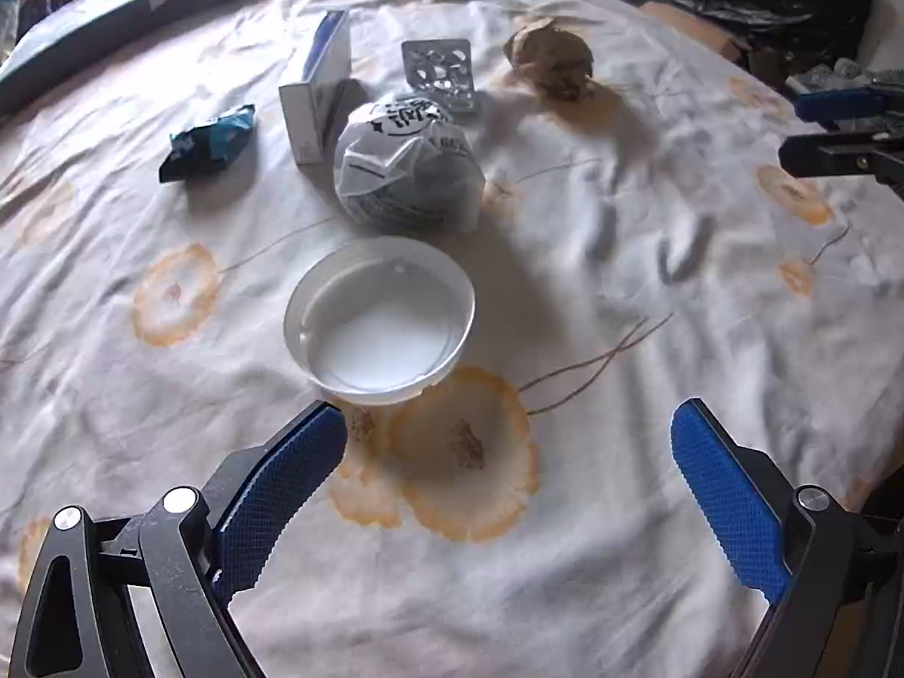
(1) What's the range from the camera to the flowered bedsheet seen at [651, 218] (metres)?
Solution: 0.281 metres
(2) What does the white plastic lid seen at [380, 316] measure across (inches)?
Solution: 3.7 inches
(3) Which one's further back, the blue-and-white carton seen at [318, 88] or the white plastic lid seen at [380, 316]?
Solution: the blue-and-white carton
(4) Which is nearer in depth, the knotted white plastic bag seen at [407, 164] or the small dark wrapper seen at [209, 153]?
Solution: the knotted white plastic bag
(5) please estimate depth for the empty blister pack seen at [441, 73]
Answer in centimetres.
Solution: 35.2 centimetres
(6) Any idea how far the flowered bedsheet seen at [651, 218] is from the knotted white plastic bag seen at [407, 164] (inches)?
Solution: 6.2 inches
